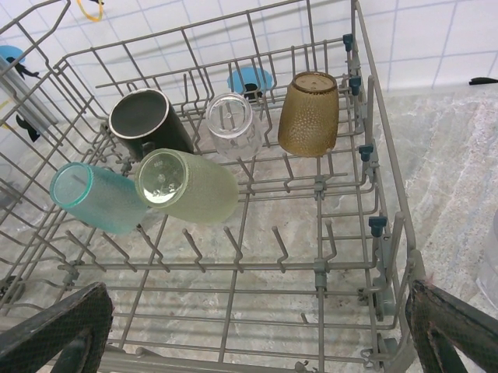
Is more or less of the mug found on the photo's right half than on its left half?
less
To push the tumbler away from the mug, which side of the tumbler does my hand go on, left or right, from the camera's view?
left
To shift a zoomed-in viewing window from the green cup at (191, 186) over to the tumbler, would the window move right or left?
right
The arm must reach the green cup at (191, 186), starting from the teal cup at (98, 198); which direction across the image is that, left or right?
right
